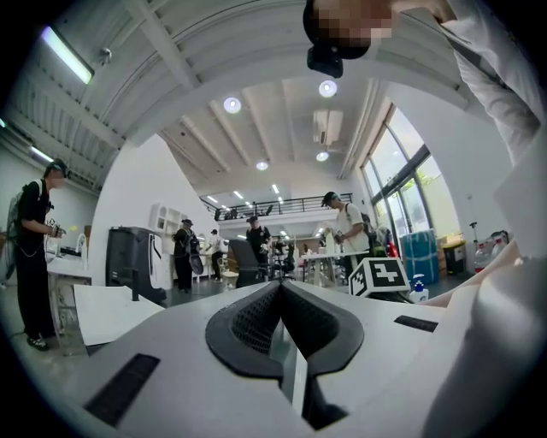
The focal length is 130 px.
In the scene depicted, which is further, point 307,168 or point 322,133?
point 307,168

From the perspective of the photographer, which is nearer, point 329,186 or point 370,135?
point 370,135

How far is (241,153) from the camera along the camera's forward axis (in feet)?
17.918

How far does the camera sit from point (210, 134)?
445.7cm

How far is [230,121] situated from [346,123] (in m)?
4.301

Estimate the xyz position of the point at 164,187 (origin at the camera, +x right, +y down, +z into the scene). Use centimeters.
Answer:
(-268.4, -71.7, 250.1)

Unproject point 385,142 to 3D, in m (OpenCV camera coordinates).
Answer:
(3.521, -2.404, 3.019)

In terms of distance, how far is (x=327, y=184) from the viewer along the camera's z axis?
5810 millimetres

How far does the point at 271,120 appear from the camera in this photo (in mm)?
4089

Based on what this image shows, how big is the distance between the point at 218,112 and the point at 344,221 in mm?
5192

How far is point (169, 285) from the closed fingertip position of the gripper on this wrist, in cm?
307.7

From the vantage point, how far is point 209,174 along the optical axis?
6693 millimetres

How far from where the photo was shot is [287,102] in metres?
3.371

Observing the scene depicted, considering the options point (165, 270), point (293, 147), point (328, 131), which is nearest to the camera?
point (165, 270)

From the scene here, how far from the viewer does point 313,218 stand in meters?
5.519

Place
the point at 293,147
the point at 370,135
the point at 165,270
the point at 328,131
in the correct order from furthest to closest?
the point at 293,147
the point at 328,131
the point at 370,135
the point at 165,270

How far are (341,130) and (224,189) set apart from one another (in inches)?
235.75

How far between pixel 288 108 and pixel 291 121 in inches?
19.90

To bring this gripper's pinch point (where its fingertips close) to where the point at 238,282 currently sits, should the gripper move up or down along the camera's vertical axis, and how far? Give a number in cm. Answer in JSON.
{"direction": "down", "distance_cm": 64.4}

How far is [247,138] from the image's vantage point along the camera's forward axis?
4.867 m

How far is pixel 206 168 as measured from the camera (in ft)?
20.420

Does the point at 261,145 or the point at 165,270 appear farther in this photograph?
the point at 261,145

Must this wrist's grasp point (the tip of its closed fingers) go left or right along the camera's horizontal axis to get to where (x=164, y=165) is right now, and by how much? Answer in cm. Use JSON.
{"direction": "left", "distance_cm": 276.8}

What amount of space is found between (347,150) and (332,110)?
69.44 inches

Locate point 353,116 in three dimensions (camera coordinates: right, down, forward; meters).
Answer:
(2.685, -3.491, 3.380)

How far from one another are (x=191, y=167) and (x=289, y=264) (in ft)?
21.767

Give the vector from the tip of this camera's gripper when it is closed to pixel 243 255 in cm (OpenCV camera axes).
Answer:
(-39.5, 39.7, 135.8)
